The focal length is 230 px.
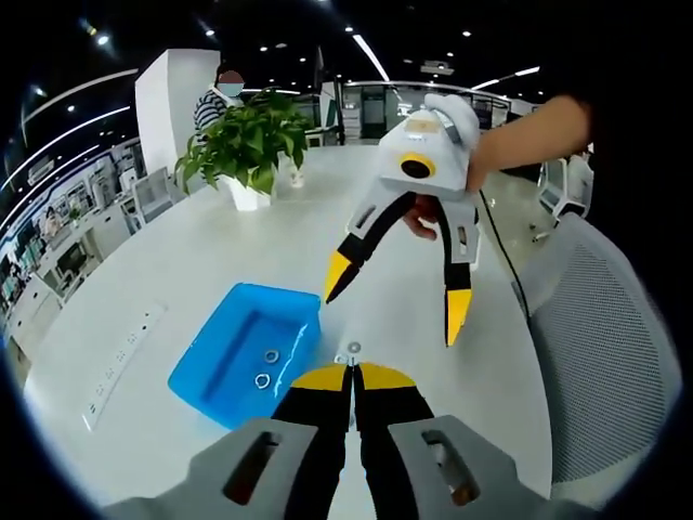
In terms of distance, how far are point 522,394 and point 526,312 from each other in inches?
6.38

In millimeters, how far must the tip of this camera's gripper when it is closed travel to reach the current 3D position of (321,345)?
153

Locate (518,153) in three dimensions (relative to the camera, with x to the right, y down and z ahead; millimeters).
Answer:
(188, -121, 186)

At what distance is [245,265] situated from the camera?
1.296ft

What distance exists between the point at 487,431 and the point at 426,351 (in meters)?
0.123

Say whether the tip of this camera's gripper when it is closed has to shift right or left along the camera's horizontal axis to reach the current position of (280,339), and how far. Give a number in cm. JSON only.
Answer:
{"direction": "left", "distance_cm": 9.0}

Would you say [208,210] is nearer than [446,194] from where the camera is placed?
No

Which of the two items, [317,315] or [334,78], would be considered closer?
[317,315]

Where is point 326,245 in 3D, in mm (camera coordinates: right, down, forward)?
(-47, -29, 436)

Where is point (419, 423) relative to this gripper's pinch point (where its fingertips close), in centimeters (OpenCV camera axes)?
(1.7, -0.9, -6.1)

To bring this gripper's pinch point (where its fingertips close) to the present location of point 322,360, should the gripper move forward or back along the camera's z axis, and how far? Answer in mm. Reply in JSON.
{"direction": "forward", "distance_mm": 124}

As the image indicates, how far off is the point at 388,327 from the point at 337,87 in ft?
6.605

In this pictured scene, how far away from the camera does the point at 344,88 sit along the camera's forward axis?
4.744m

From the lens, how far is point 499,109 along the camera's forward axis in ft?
12.961

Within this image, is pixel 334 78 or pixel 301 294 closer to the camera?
pixel 301 294

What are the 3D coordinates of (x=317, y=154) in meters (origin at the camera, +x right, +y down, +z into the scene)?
(-0.211, -0.672, 1.328)

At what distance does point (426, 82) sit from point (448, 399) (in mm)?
6382

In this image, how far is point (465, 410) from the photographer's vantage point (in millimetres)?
174

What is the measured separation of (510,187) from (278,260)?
428.5cm

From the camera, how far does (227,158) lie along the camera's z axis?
450mm

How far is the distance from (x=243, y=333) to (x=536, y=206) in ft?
12.759

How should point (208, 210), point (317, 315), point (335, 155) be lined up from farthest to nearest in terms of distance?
1. point (335, 155)
2. point (208, 210)
3. point (317, 315)

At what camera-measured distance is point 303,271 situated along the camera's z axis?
37.3 cm

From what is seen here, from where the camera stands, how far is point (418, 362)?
230mm

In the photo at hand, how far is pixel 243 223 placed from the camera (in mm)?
547

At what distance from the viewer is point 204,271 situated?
38.6cm

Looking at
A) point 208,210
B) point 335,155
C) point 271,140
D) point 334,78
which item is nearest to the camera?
point 271,140
